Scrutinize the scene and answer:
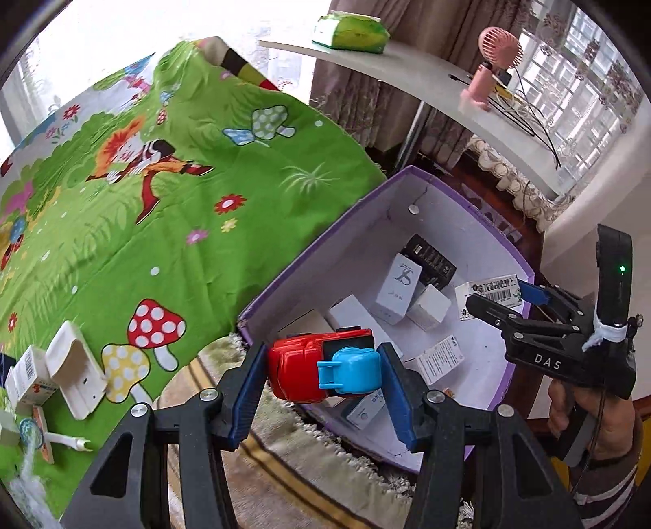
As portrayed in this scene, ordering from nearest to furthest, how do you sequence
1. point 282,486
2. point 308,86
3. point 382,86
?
point 282,486
point 308,86
point 382,86

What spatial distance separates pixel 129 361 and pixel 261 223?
0.186m

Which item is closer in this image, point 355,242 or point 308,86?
point 355,242

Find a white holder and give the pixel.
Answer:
[75,372]

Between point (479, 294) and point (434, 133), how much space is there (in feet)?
4.335

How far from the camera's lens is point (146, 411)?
6.1 cm

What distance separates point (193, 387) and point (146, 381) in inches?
2.80

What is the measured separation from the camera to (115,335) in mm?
175

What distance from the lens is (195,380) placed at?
0.477 ft

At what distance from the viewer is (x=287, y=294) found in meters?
0.244

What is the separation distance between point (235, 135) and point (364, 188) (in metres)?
0.176

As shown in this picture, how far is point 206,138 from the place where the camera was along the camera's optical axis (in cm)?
26.2

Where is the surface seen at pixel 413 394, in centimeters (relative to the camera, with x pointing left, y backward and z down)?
(-3.3, -7.8, 4.0)

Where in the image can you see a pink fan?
(488,65)

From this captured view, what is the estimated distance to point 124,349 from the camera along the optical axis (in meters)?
0.171

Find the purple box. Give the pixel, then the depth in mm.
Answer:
(411, 173), 310 mm

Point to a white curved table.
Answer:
[444,89]

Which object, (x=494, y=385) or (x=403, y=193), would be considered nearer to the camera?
(x=494, y=385)

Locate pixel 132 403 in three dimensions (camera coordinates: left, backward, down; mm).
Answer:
(165, -153, 106)

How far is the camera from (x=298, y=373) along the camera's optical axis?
0.333 feet

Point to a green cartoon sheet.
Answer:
(162, 203)

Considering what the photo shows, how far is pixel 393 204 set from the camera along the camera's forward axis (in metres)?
0.374
